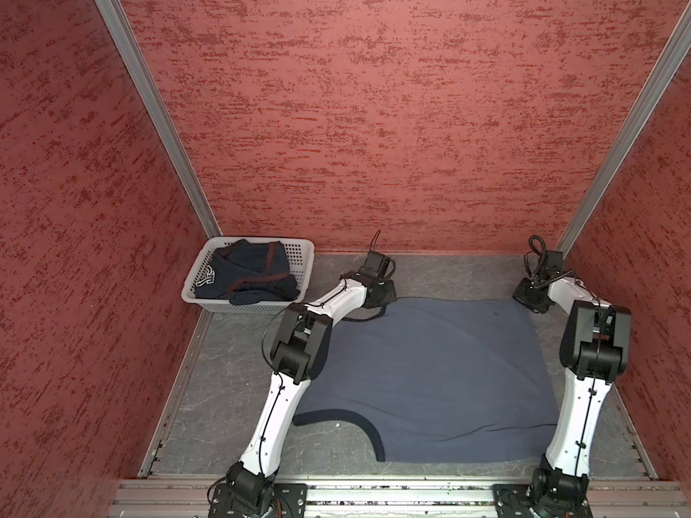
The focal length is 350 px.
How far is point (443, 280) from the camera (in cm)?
117.1
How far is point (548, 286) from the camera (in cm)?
83.2
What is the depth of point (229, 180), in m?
1.049
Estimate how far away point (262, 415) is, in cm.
65.9
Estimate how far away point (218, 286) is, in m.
1.055
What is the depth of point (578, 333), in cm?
62.5
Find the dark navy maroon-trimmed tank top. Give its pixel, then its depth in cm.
(242, 271), 107.0 cm
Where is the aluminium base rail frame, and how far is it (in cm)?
(638, 504), 77.6 cm
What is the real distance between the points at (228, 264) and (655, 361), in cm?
117.4
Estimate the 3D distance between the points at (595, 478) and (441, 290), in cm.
61.9
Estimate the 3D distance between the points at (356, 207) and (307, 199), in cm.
15.5
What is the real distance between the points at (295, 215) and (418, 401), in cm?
68.9
